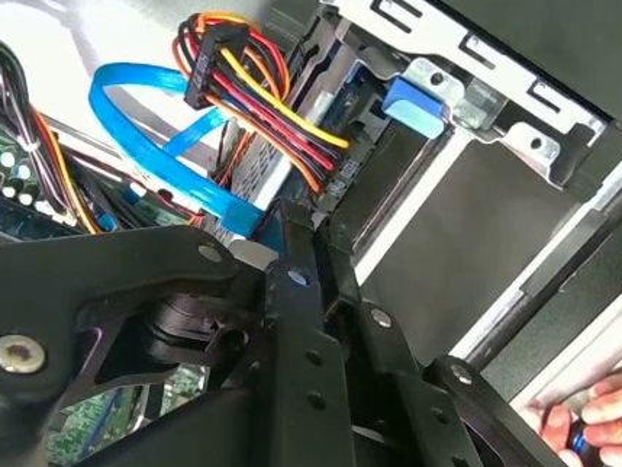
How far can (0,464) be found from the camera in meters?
0.065

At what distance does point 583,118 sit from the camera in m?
0.157

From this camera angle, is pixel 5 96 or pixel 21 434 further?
pixel 5 96

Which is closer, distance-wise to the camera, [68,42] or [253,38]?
[253,38]

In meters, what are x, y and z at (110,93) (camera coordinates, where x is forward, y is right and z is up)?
(0.306, -0.108, 0.075)

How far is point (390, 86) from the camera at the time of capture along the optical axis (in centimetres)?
16.1

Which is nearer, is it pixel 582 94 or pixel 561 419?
pixel 582 94

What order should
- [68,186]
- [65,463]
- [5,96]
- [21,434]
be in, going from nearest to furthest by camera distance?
[21,434] → [5,96] → [68,186] → [65,463]

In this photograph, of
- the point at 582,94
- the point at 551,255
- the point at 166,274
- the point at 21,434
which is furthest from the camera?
the point at 551,255

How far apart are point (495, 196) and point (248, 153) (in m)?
0.103

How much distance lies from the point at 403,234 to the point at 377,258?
0.418ft

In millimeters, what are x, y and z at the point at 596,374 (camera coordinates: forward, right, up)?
(436, 212, -106)

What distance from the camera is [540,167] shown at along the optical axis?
179 millimetres

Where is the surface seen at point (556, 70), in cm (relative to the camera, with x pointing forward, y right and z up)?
(14.6, 5.9, 3.9)

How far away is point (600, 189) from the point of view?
0.169 m

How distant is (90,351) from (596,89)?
0.133m

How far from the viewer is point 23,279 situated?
8.0cm

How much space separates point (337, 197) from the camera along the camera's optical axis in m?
0.168

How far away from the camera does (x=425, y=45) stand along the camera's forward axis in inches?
5.68

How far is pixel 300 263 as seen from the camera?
130 millimetres

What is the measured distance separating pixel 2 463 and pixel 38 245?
0.035 m

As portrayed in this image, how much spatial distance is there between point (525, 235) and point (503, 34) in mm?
83

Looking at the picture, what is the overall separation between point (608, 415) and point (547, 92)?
1.116ft
